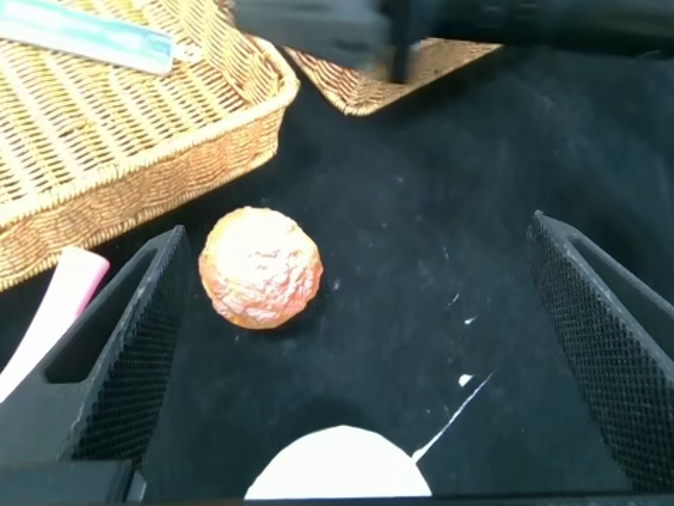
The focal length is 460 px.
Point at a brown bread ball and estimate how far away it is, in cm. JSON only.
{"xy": [260, 267], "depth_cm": 25.4}
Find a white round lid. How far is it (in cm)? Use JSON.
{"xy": [339, 471], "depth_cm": 23.0}
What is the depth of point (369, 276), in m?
0.331
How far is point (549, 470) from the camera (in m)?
0.297
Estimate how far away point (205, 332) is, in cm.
28.0
